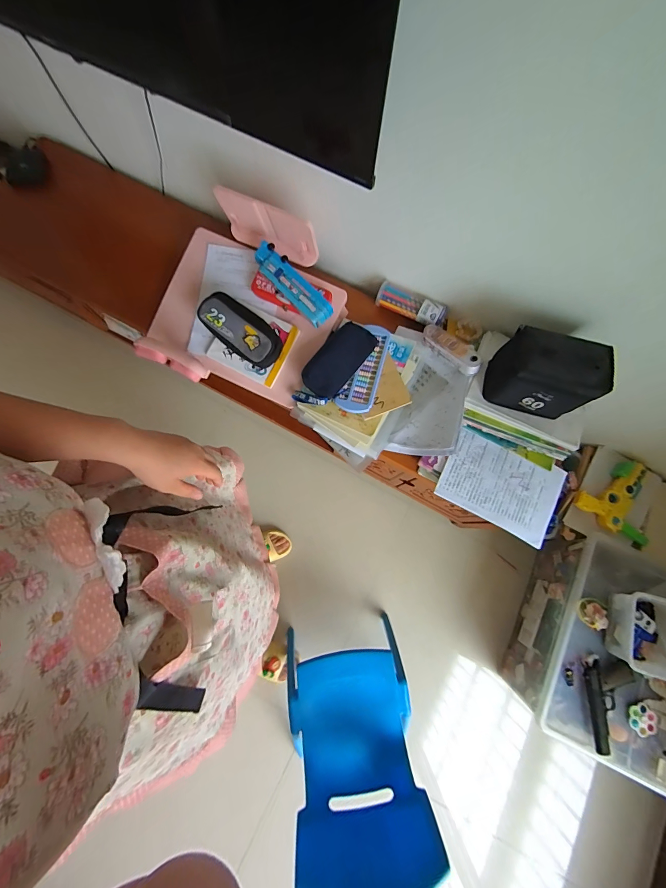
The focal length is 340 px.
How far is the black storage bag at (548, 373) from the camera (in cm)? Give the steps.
Edge pixels: (489, 359), (612, 391)
True size ≈ 28.1 cm
Size in pixels = √((612 − 489)² + (391 − 359)²) = 127 px
Distance from the camera = focal length × true size ÷ size in pixels = 340 × 28.1 ÷ 127 = 75.2 cm
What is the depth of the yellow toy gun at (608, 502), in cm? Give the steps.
Edge pixels: (635, 460), (635, 548)
True size ≈ 26.7 cm
Size in pixels = 548 − 460 = 88 px
Distance from the camera = focal length × true size ÷ size in pixels = 340 × 26.7 ÷ 88 = 103.2 cm
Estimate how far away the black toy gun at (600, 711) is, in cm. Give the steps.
Edge pixels: (608, 663), (608, 756)
True size ≈ 23.9 cm
Size in pixels = 756 − 663 = 93 px
Distance from the camera = focal length × true size ÷ size in pixels = 340 × 23.9 ÷ 93 = 87.4 cm
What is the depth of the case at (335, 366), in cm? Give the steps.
Edge pixels: (358, 324), (296, 400)
True size ≈ 24.7 cm
Size in pixels = √((358 − 296)² + (400 − 324)²) = 98 px
Distance from the camera = focal length × true size ÷ size in pixels = 340 × 24.7 ÷ 98 = 85.7 cm
